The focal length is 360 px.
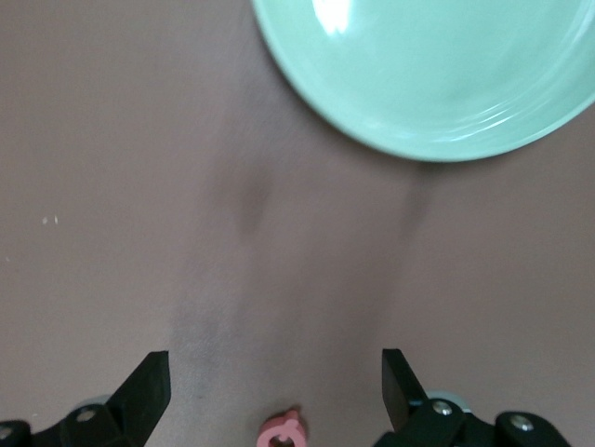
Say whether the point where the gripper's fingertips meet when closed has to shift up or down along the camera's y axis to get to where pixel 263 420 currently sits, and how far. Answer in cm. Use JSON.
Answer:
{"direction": "down", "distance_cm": 7.1}

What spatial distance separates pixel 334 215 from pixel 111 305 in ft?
0.489

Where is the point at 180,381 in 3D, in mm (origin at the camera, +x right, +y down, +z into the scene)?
(-78, 102, 233)

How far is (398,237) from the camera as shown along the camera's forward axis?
21.5 centimetres

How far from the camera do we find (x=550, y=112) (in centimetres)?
18.4

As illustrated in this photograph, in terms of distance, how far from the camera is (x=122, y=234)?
0.214 metres

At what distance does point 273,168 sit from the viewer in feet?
0.678

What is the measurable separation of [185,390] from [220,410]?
1.06 inches

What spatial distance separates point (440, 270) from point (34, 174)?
0.247 metres

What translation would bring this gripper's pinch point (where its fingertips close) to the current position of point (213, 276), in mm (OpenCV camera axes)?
(-42, -29, 55)

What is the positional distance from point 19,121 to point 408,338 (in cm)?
26.4

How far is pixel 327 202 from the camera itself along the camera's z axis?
211 millimetres

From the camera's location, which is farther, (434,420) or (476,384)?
(476,384)

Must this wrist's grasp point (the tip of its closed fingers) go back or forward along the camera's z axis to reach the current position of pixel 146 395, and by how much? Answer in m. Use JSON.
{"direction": "back", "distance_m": 0.039}

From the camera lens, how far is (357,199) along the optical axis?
21.0 centimetres

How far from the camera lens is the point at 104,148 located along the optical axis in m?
0.204

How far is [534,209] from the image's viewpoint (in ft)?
0.693

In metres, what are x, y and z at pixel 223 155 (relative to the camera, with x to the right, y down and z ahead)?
(-0.043, -0.040, 0.205)

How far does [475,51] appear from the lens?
192mm

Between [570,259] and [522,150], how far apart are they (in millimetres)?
75

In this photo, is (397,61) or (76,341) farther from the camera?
(76,341)

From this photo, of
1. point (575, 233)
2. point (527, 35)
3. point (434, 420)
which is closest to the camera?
point (434, 420)

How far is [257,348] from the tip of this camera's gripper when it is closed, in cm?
7.0

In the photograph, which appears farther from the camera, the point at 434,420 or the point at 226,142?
the point at 226,142

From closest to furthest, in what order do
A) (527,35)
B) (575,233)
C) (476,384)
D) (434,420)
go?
(434,420)
(527,35)
(575,233)
(476,384)

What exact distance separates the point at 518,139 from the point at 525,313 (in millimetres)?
112

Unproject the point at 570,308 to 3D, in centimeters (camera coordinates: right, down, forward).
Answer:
(17.0, 5.3, 22.4)
